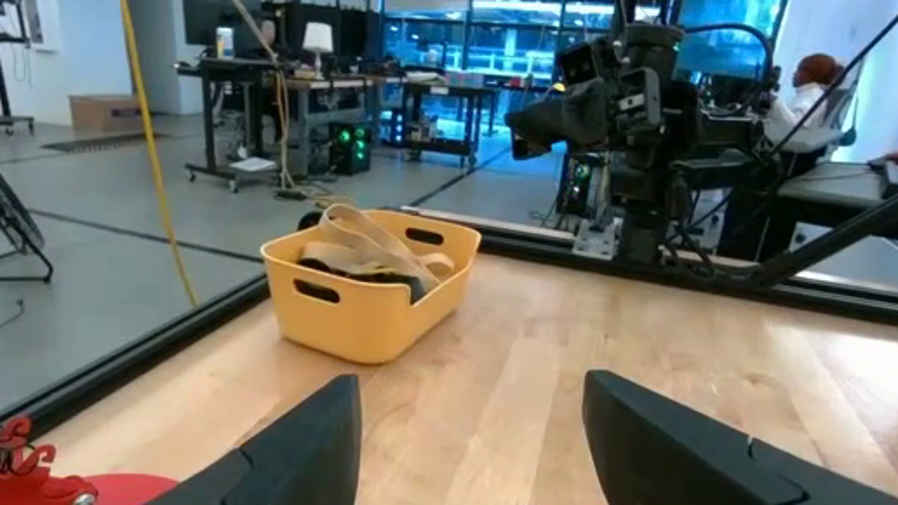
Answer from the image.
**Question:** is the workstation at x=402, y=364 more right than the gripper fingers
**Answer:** no

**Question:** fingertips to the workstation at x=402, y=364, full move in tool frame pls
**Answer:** left 0.9 inches, then down 6.3 inches, then forward 12.6 inches

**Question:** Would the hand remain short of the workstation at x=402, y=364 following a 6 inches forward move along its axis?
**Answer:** yes

